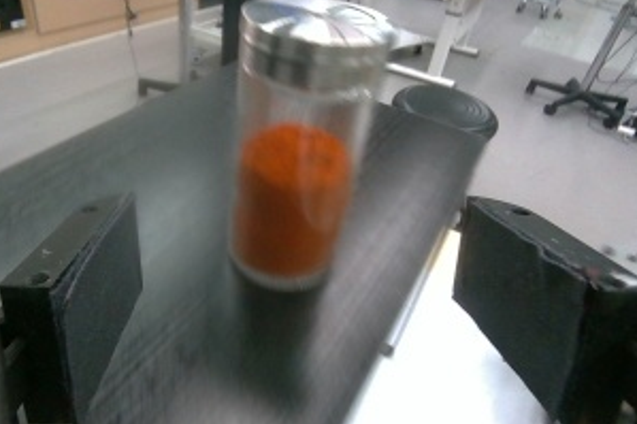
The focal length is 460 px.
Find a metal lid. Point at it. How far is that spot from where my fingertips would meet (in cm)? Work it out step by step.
Where the fingertips would meet: at (290, 220), depth ~ 11.4 cm
Metal lid: at (318, 39), depth ~ 13.1 cm
Ahead = object depth - fingertip depth = 13.1 - 11.4 = 1.7 cm
Right of the fingertips ~ 0.9 cm
Down from the fingertips ~ -5.0 cm
Total distance = sqrt(ahead**2 + right**2 + down**2) = sqrt(1.7**2 + 0.9**2 + (-5.0)**2) = 5.4 cm
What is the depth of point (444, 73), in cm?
280.6
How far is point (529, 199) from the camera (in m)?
1.827
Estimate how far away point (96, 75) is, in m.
2.391
